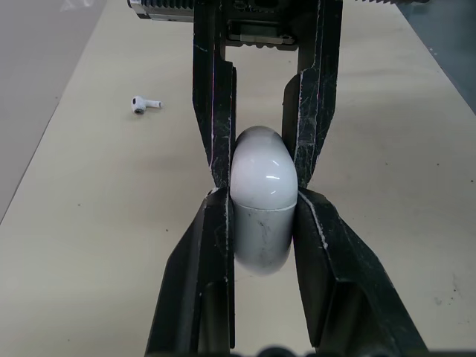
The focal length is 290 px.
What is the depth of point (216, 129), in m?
0.096
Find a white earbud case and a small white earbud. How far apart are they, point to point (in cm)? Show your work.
White earbud case: pixel (259, 237), depth ~ 8.1 cm
Small white earbud: pixel (145, 103), depth ~ 28.0 cm
Gap in the image plane ~ 13.0 cm
Depth gap = 28.0 - 8.1 = 19.9 cm
Straight-line distance = sqrt(gap in the image plane**2 + depth gap**2) = sqrt(13.0**2 + 19.9**2) = 23.8 cm
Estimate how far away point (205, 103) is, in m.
0.097
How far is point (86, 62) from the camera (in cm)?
35.1
